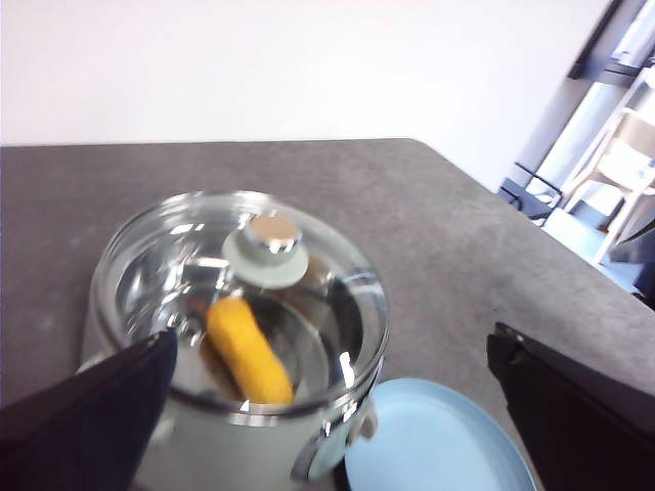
Should the camera pan left to bring the lid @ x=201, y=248 to the centre of the shot? yes
If an object at the centre and the plate @ x=435, y=440 were listed from left to right, would the plate @ x=435, y=440 be listed after or before the centre object? after
To place a caption next to the lid outside the gap between the lid and the gripper, should it sit to the right or left of the lid? left
If the gripper must move toward the corn, should it shift left or right in this view? left
